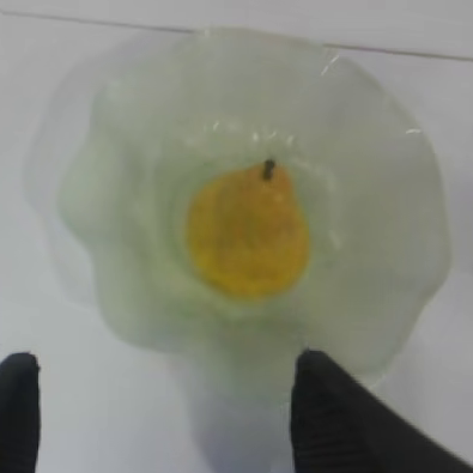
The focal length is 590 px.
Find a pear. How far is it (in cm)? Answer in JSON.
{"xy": [247, 231], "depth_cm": 29.6}
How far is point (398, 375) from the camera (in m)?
0.360
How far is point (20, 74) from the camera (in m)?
0.372
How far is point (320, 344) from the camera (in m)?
0.354
